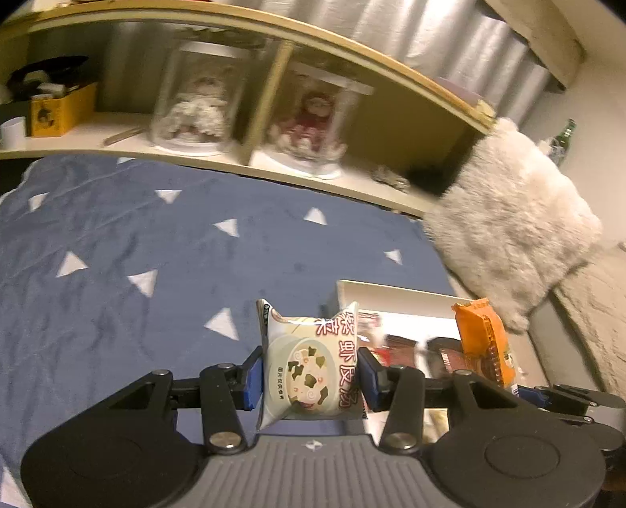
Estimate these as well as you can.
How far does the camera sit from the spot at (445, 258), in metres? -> It's 0.598 m away.
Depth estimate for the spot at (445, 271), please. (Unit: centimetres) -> 56.9 cm from the camera.
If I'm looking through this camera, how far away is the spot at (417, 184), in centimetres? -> About 85.4 cm from the camera.
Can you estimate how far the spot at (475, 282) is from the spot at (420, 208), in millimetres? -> They're about 241 mm apart.
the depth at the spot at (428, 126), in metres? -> 0.814 m.
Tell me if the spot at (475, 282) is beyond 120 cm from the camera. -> No
